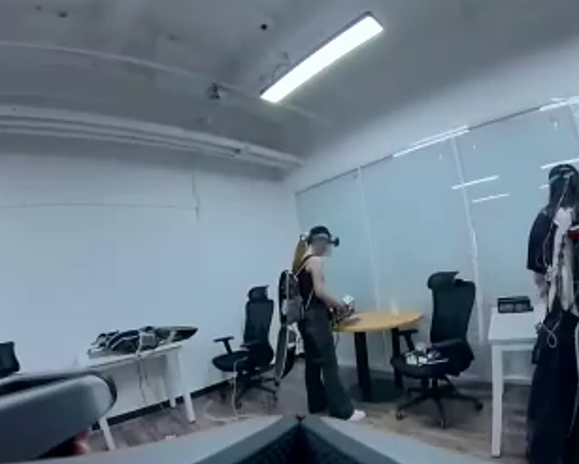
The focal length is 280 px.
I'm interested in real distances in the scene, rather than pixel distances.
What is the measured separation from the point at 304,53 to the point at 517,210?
2.398 metres

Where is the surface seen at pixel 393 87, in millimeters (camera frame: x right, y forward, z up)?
(1014, 2666, 1466)

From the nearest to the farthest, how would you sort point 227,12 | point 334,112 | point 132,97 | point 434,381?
point 434,381 → point 227,12 → point 132,97 → point 334,112

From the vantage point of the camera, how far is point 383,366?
8.905 feet

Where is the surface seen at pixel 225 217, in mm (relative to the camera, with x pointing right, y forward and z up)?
(-722, 3212, 167)

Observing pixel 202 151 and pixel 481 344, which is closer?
pixel 481 344

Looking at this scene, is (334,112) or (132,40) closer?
(132,40)

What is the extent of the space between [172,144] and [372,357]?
9.701 ft

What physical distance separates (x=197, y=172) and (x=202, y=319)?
5.215 ft

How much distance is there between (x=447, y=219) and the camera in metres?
2.300

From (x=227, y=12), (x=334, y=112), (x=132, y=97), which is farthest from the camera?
(x=334, y=112)

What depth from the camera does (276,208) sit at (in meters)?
3.685

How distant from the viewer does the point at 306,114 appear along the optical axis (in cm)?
286.7

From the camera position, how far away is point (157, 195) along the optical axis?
276.1 cm

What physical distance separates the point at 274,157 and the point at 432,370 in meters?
2.624

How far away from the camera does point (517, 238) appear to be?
1872 mm

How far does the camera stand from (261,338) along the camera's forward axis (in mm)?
2676

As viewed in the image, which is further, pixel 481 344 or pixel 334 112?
pixel 334 112

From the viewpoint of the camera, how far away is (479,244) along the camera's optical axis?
6.865 feet

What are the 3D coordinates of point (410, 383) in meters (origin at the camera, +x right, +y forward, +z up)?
(1.115, 2.264, -1.377)

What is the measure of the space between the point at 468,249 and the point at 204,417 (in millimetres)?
2710

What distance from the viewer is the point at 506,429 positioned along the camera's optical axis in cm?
125.1

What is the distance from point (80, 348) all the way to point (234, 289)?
1.645 metres
